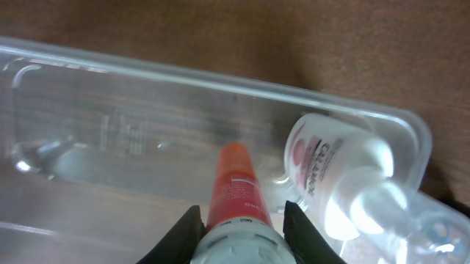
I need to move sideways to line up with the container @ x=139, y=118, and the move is 0.087 m left.
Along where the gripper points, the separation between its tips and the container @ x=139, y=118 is 0.133 m.
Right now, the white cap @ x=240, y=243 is 0.027 m from the gripper tips.
